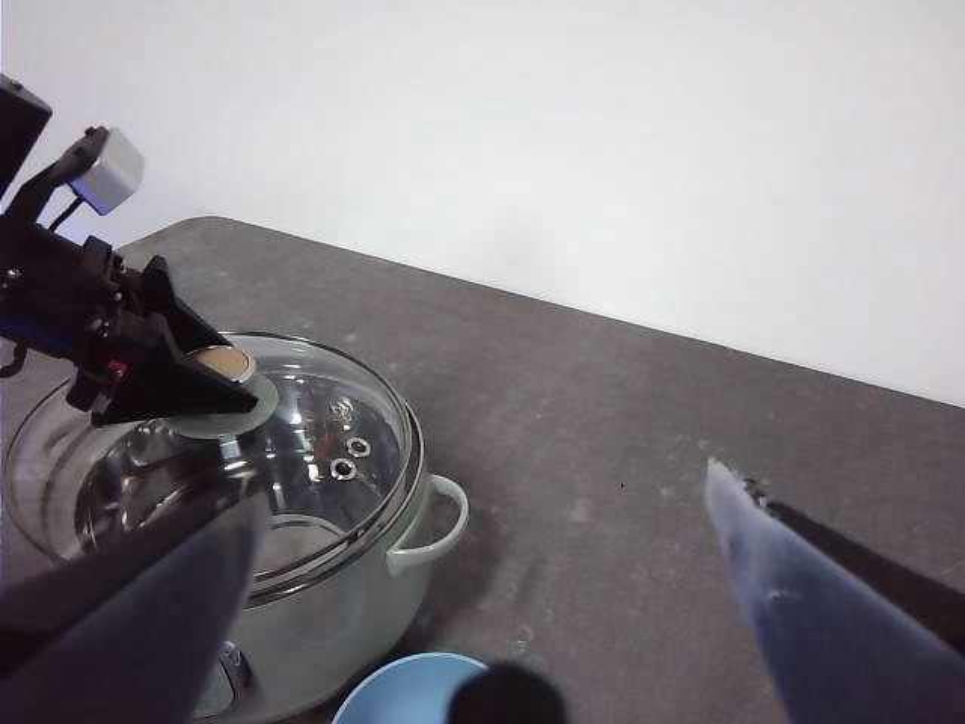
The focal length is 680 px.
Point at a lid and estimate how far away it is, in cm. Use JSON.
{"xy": [329, 456], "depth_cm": 53.3}
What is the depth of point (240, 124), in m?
0.941
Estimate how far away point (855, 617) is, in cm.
9.0
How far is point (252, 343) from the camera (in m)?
0.518
